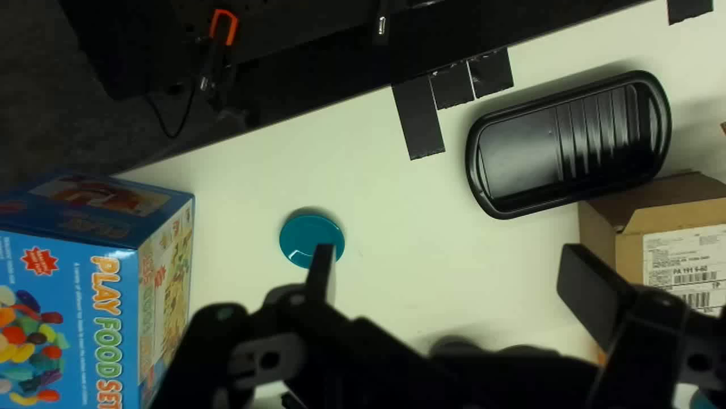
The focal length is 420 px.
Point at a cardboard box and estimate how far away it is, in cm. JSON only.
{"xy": [651, 226], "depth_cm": 47.9}
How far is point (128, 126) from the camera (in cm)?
155.7
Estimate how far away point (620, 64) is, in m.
0.518
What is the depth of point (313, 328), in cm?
10.2
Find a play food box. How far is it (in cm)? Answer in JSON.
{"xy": [97, 230], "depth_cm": 50.0}
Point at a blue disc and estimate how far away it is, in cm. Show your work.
Location: (311, 230)
Edge pixels: (280, 248), (341, 231)
Apparent size = sqrt((341 - 280)^2 + (248 - 231)^2) = 63 px
True size ≈ 9.7 cm
Depth = focal length * true size / apparent size = 420 * 9.7 / 63 = 64.7 cm
